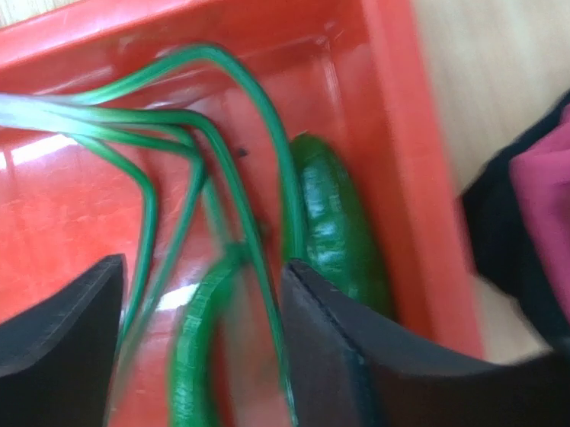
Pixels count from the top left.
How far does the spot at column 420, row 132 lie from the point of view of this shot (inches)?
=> ~6.1 in
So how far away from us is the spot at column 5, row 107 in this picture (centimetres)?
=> ~18.1 cm
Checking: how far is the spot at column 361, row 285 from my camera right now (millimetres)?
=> ~199 mm
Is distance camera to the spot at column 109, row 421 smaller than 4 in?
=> no
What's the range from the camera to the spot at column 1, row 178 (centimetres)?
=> ~23.4 cm
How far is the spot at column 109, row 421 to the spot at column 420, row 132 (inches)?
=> ~8.5 in
